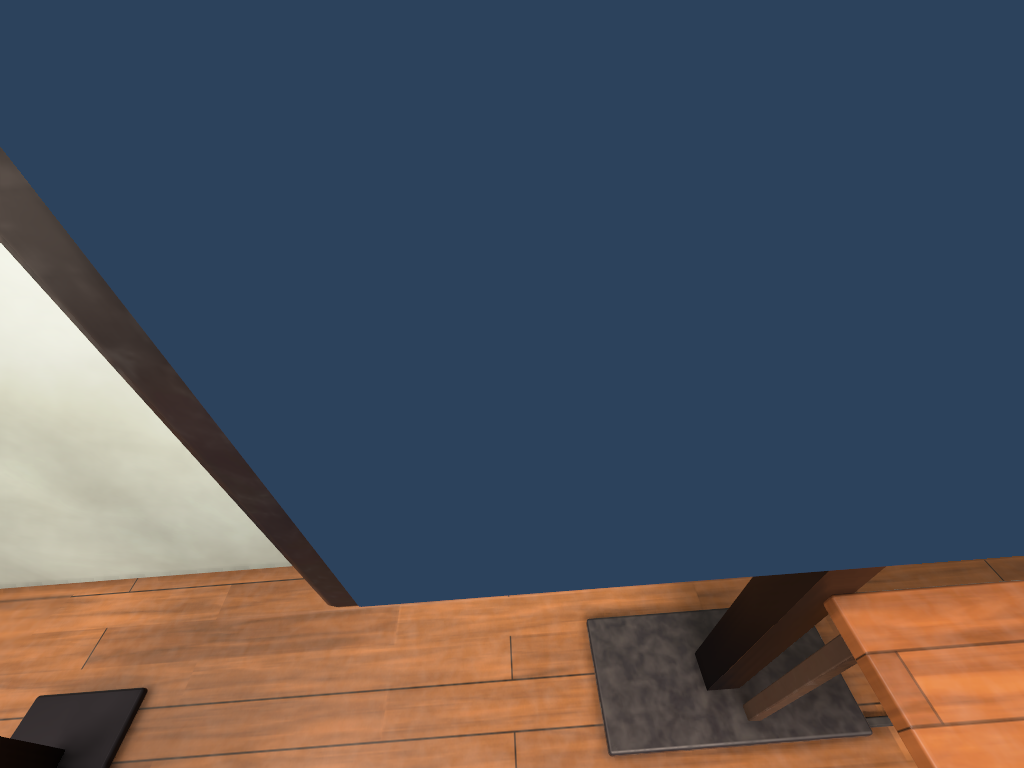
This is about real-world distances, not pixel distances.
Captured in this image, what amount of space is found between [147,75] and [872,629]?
3.786 ft

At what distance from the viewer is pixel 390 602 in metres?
0.65

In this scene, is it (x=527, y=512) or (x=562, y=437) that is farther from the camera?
(x=527, y=512)

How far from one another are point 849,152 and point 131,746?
84.25 inches

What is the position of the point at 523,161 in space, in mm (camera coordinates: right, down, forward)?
(7, -132, 244)

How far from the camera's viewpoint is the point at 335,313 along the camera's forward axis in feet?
1.00

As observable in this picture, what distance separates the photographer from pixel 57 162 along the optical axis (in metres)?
0.23

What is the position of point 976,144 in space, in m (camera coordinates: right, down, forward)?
(0.282, -0.145, 0.251)

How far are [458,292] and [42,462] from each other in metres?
1.62

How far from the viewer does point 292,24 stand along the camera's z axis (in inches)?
7.84

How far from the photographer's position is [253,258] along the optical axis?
0.27 meters

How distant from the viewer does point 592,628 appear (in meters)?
1.42

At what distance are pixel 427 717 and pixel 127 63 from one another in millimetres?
1624

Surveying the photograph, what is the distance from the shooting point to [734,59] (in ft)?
0.71

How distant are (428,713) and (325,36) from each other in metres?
1.64

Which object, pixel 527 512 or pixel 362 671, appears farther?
pixel 362 671

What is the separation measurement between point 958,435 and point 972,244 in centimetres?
26.1

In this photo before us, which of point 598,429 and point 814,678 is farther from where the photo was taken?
point 814,678

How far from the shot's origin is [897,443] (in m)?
0.45

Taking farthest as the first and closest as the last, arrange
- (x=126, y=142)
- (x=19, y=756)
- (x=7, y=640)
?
(x=7, y=640), (x=19, y=756), (x=126, y=142)

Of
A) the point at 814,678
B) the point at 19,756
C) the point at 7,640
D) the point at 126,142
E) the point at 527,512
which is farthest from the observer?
the point at 7,640

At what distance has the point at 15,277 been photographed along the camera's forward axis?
2.723 ft

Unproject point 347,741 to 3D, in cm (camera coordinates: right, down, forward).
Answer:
(-50.2, 109.1, 126.0)
